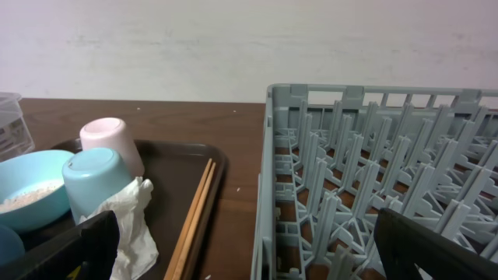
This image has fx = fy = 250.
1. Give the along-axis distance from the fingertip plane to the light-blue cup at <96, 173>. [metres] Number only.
0.139
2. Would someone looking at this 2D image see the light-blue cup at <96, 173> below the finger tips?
no
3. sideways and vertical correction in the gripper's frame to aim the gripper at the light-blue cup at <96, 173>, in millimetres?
150 left, then 63 down
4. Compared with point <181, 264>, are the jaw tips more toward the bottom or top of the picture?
top
